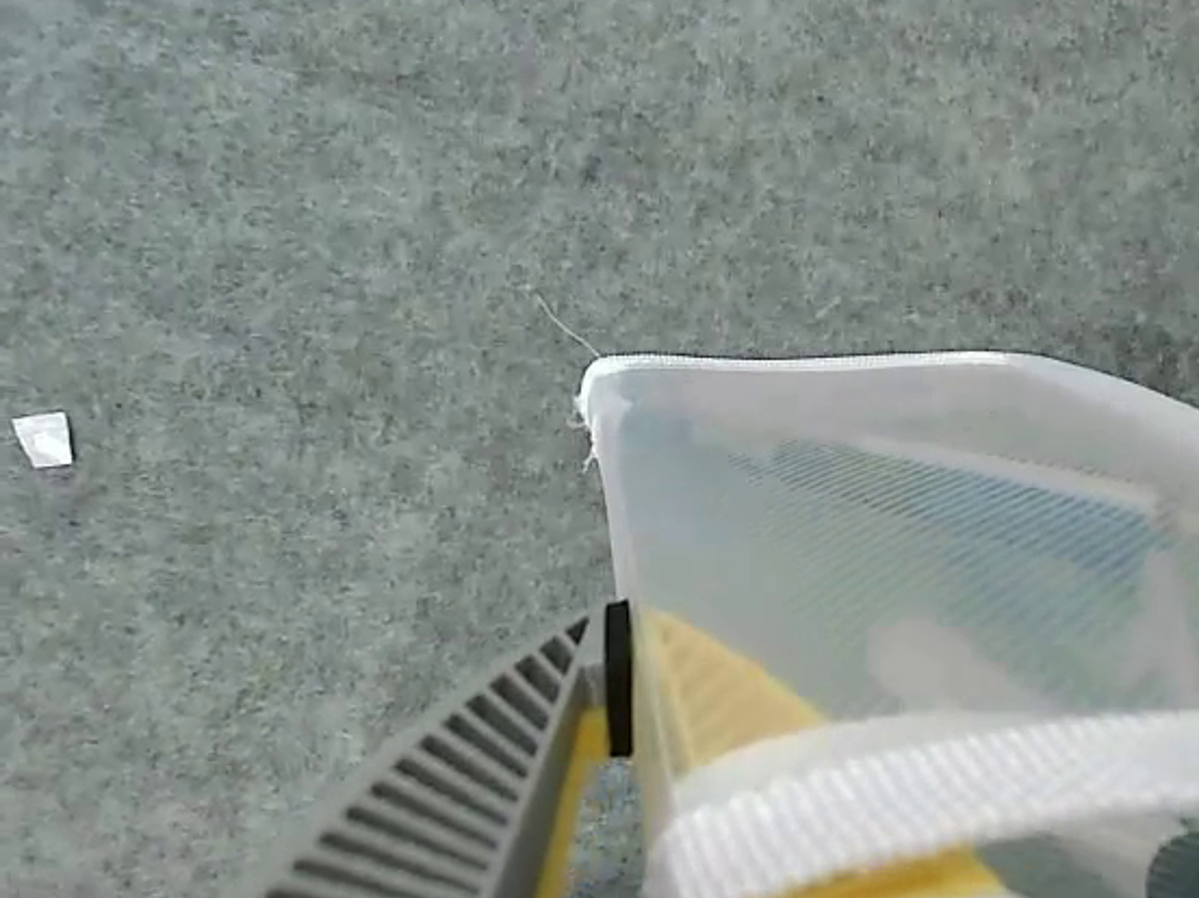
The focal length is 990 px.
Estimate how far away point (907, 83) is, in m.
0.288
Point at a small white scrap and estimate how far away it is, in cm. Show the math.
Position in the image: (46, 434)
Edges: (39, 416), (47, 467)
Size in pixels = √((47 - 39)² + (467 - 416)²) = 52 px
Physical size ≈ 1.4 cm
Depth = focal length · physical size / size in pixels = 990 · 1.4 / 52 = 26.7 cm
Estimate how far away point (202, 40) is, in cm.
27.2
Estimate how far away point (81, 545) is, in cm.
26.6
